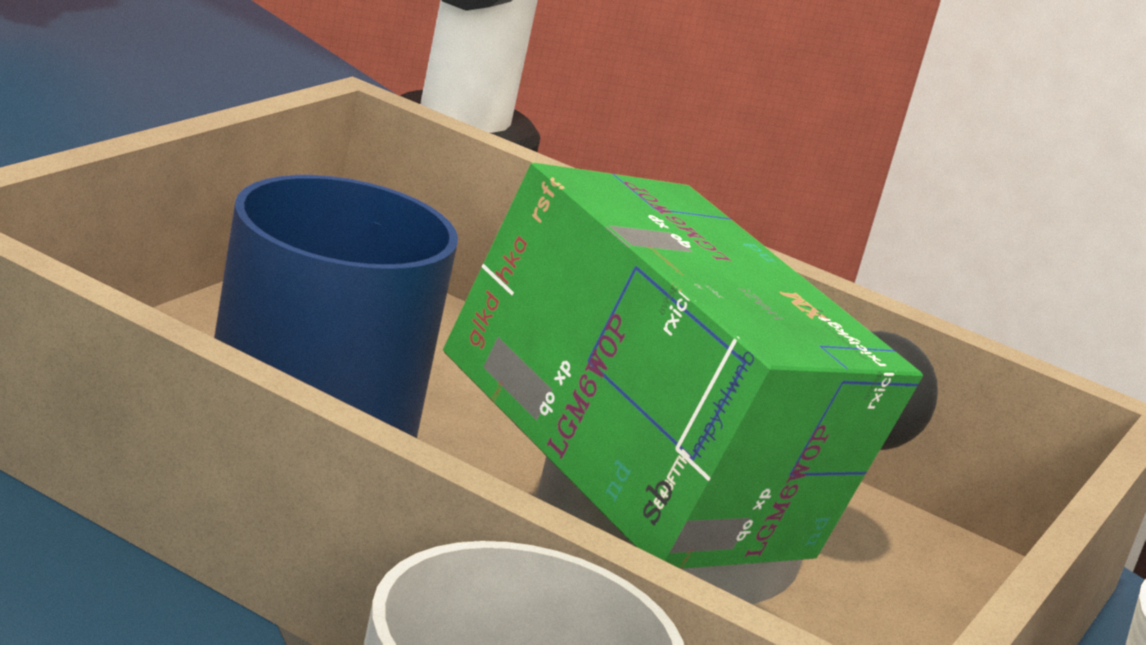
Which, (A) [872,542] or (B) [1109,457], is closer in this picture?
(B) [1109,457]

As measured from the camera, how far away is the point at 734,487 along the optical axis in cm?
54.8

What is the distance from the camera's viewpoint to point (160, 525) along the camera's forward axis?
1.975ft

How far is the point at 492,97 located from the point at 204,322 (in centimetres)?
23.1

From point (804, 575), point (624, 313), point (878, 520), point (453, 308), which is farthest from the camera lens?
point (453, 308)

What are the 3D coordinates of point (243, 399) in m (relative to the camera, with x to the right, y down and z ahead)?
(-0.099, 0.023, 0.570)

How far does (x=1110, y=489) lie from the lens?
628mm

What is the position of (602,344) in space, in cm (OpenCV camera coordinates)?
(0.9, 0.6, 56.9)

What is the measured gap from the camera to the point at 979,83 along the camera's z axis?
273.3 cm

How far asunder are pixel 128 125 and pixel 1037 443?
47.4 cm

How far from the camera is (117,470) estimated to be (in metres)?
0.605

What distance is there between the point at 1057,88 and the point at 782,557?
85.49 inches

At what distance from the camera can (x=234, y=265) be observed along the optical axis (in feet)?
2.093

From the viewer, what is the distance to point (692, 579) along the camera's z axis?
51.9 cm

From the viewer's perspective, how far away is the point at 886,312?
73.0 cm

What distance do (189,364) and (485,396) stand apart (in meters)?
0.192

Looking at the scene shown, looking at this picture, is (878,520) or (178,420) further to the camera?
(878,520)
